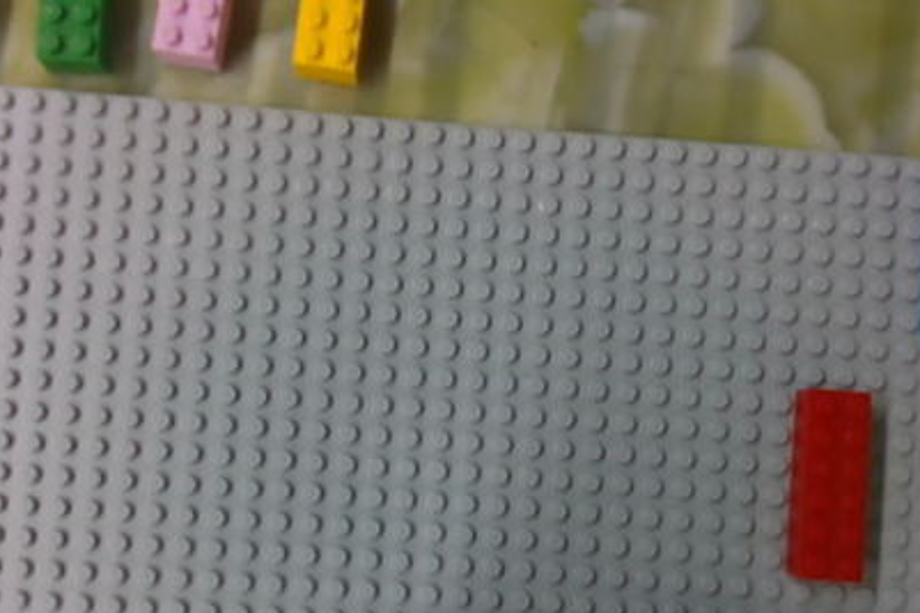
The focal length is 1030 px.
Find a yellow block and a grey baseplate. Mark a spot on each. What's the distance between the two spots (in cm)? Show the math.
Yellow block: pixel (340, 44), depth: about 26.0 cm
Grey baseplate: pixel (228, 398), depth: about 26.4 cm
Difference in the image plane: about 9.3 cm
Depth difference = 26.4 - 26.0 = 0.4 cm
Distance = sqrt(difference in the image plane^2 + depth difference^2) = sqrt(9.3^2 + 0.4^2) = 9.3 cm
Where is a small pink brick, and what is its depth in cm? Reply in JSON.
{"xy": [198, 44], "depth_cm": 25.9}
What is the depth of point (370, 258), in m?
0.268
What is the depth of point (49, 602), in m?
0.260
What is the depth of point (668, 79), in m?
0.273
